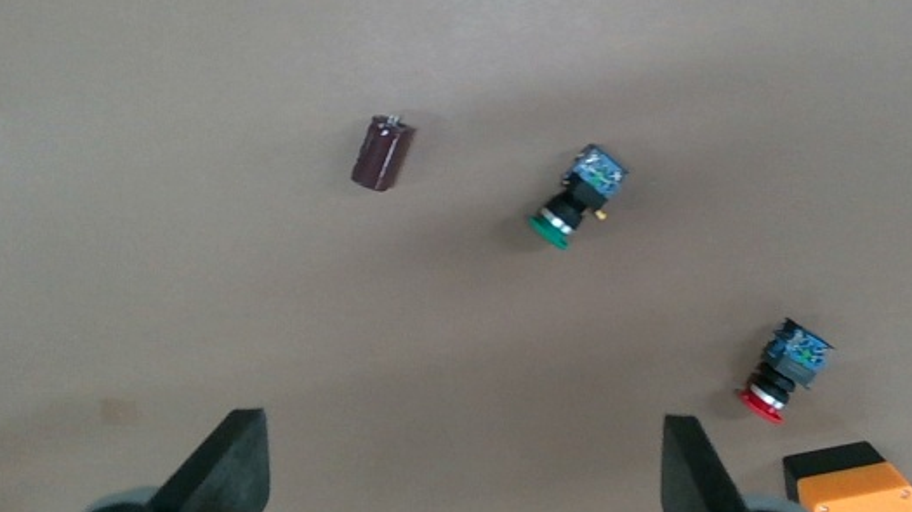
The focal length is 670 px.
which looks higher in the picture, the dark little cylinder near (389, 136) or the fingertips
the dark little cylinder near (389, 136)
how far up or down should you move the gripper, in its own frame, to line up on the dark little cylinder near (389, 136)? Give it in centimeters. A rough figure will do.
up 6 centimeters
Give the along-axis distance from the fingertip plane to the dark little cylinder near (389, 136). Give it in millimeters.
340 millimeters
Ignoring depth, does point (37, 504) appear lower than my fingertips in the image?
yes
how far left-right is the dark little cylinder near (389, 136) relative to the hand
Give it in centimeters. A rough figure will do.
left 8 centimeters
